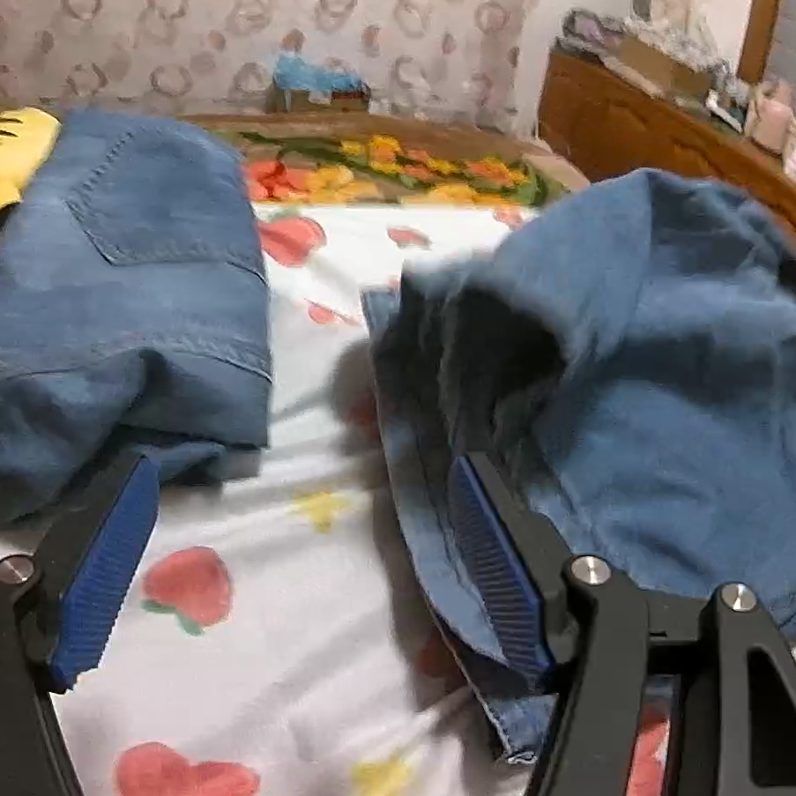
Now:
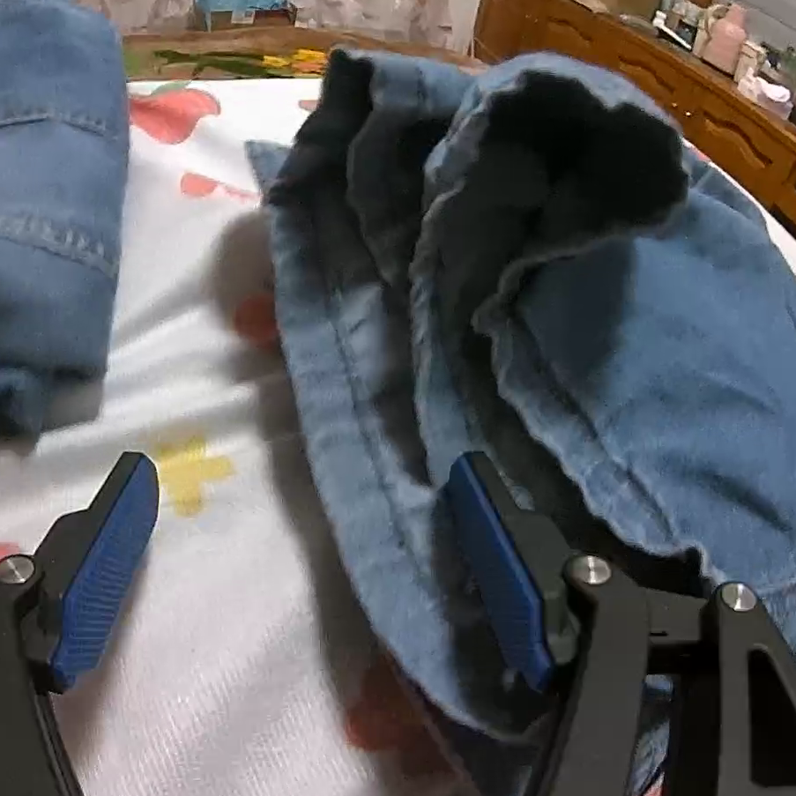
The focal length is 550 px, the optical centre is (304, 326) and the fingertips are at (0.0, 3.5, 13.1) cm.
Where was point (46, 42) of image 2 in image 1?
[196, 182]
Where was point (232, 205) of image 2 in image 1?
[347, 332]
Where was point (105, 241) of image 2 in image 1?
[267, 357]
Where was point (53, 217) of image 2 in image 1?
[235, 340]
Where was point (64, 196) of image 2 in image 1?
[240, 324]
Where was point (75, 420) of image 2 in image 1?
[245, 475]
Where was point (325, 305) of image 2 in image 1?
[407, 414]
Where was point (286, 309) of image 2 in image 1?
[383, 412]
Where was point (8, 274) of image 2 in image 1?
[211, 381]
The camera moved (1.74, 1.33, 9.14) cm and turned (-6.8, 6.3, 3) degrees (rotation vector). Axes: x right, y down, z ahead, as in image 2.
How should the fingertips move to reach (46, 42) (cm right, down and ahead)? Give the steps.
In image 1: (196, 182)
Lens distortion: too large to triangulate
Depth ≈ 22.8 cm
Right of the camera ≈ -13.0 cm
Down from the camera ≈ -14.4 cm
Offset = (right, down, depth) − fingertips = (-13.0, -14.4, 22.8) − (0.0, 3.5, 13.1) = (-13.0, -17.9, 9.7) cm
Between the fingers? no
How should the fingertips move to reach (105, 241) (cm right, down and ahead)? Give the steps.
In image 1: (267, 357)
Lens distortion: too large to triangulate
Depth ≈ 17.8 cm
Right of the camera ≈ -6.8 cm
Down from the camera ≈ -2.9 cm
Offset = (right, down, depth) − fingertips = (-6.8, -2.9, 17.8) − (0.0, 3.5, 13.1) = (-6.8, -6.4, 4.7) cm
Between the fingers? no
